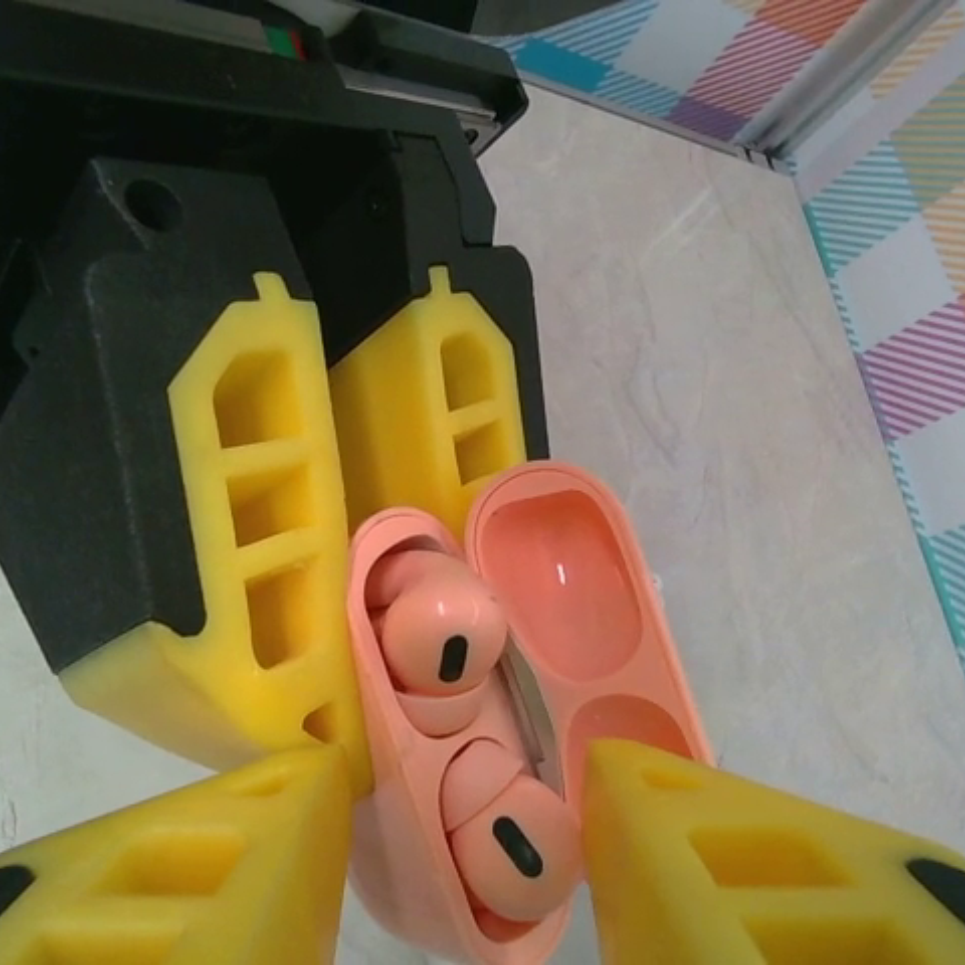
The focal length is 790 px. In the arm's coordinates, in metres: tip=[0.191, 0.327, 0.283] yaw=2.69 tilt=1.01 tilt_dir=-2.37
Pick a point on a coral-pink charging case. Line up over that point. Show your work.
Coral-pink charging case: pixel (551, 543)
Where the gripper would land: (452, 785)
Gap right in the picture ≈ 0.009 m
Gap up in the picture ≈ 0.029 m
Picture right, in the arm's axes = (cos(yaw), sin(yaw)) = (cos(2.69), sin(2.69)) = (-0.900, 0.436)
Picture up, in the arm's axes = (-sin(yaw), cos(yaw)) = (-0.436, -0.900)
Move = gap right × picture right + gap up × picture up = 0.009 × (-0.900, 0.436) + 0.029 × (-0.436, -0.900) = (-0.021, -0.022) m
Goal = tip + move = (0.191, 0.327) + (-0.021, -0.022) = (0.170, 0.305) m
Distance to move = √((-0.021)² + (-0.022)²) = 0.030 m
Lined up already (within 0.02 m)? 0.030 ≥ 0.02, so no
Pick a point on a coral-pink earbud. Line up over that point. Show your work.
Coral-pink earbud: pixel (511, 829)
Where the gripper would land: (452, 785)
Gap right in the picture ≈ 0.007 m
Gap up in the picture ≈ -0.005 m
Picture right, in the arm's axes = (cos(yaw), sin(yaw)) = (cos(2.69), sin(2.69)) = (-0.900, 0.436)
Picture up, in the arm's axes = (-sin(yaw), cos(yaw)) = (-0.436, -0.900)
Move = gap right × picture right + gap up × picture up = 0.007 × (-0.900, 0.436) + (-0.005) × (-0.436, -0.900) = (-0.004, 0.008) m
Goal = tip + move = (0.191, 0.327) + (-0.004, 0.008) = (0.187, 0.335) m
Distance to move = √((-0.004)² + 0.008²) = 0.009 m
Lined up already (within 0.02 m)? 0.009 < 0.02, so yes
